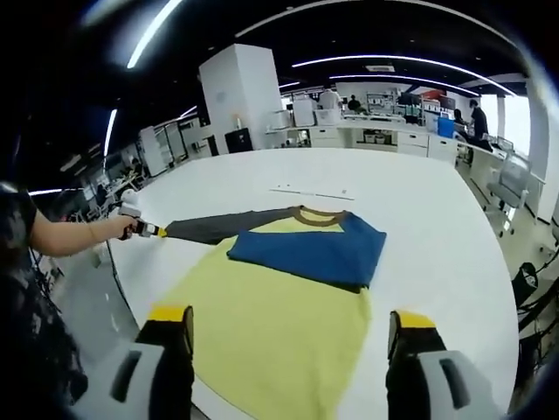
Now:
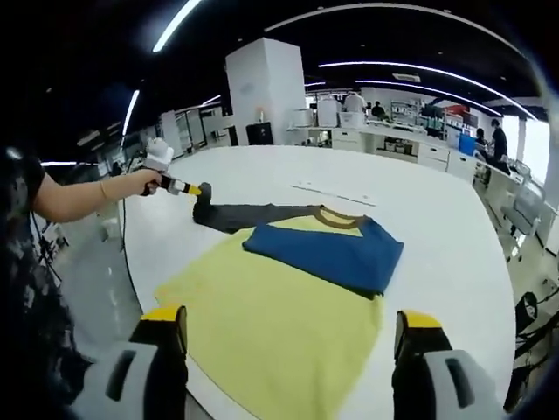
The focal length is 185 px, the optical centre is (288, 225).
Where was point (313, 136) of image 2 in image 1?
[292, 137]
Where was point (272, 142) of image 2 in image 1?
[251, 147]
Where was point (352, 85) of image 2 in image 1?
[327, 82]
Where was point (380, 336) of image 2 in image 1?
[370, 329]
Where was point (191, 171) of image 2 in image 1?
[174, 186]
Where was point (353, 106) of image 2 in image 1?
[328, 103]
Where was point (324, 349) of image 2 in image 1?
[314, 347]
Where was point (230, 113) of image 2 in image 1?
[207, 123]
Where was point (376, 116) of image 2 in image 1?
[353, 110]
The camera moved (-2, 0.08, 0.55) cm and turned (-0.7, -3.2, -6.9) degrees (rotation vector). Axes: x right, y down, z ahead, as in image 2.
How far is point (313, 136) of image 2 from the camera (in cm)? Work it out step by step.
In image 1: (292, 137)
Lens distortion: too large to triangulate
Estimated depth ~ 305.5 cm
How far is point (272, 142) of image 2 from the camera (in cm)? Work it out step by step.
In image 1: (251, 147)
Lens distortion: too large to triangulate
Estimated depth ~ 269.3 cm
